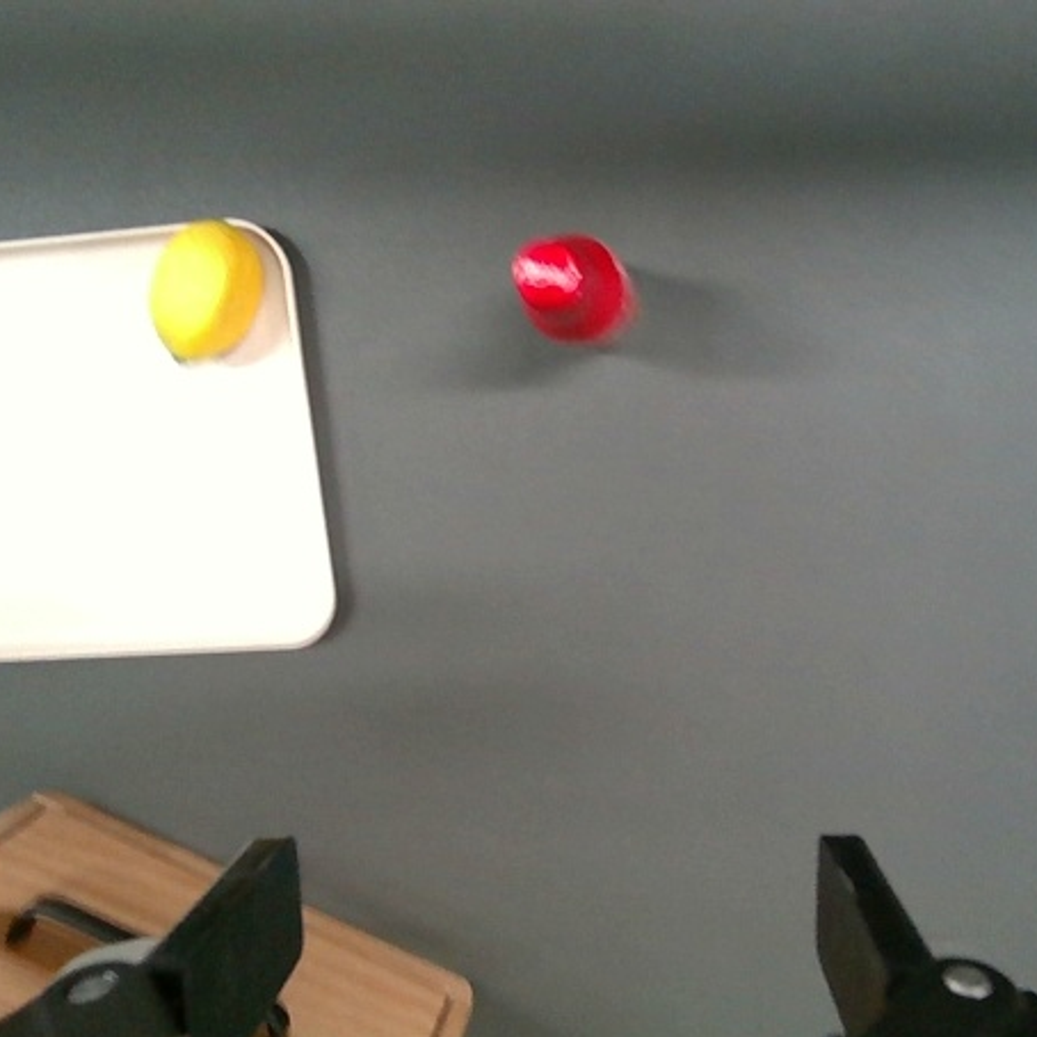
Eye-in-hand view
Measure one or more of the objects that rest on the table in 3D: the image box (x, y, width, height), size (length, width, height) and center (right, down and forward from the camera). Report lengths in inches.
- red plastic cup: [512, 235, 125, 110], [1.7, 1.6, 7.1], [1.4, -4.2, 17.0] in

